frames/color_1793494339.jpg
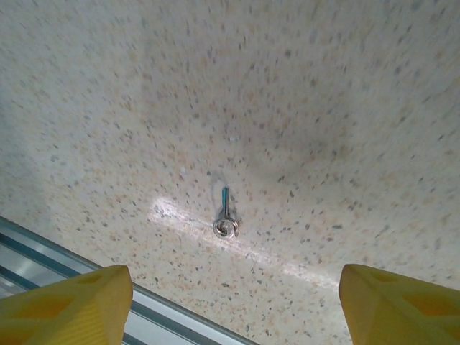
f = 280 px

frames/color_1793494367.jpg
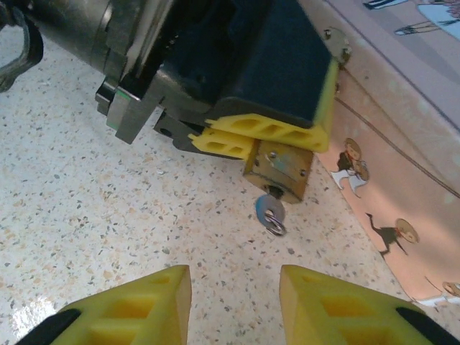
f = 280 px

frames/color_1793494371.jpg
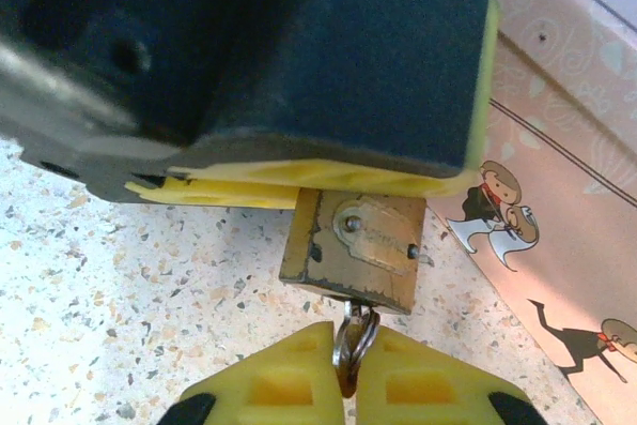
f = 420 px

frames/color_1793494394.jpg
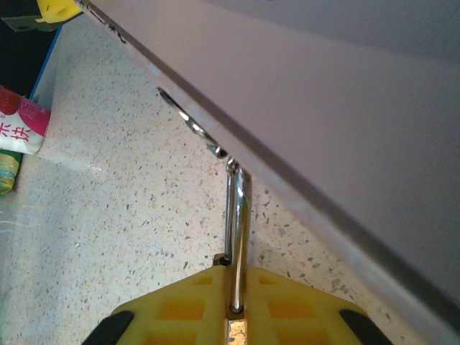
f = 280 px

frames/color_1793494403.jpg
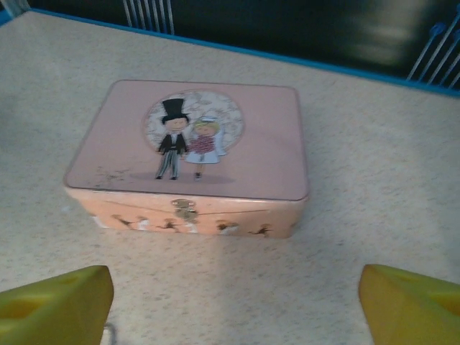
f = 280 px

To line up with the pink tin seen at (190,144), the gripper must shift left.
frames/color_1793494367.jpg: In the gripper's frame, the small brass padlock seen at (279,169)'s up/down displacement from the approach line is 2.2 cm up.
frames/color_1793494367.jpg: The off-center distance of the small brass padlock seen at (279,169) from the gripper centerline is 1.9 cm to the right.
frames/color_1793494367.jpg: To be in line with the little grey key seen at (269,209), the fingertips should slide 1.5 cm to the right.
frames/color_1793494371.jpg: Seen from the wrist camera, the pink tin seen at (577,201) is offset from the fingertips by 5.3 cm to the right.
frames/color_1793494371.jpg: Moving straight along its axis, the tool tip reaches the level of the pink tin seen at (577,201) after 1.9 cm.
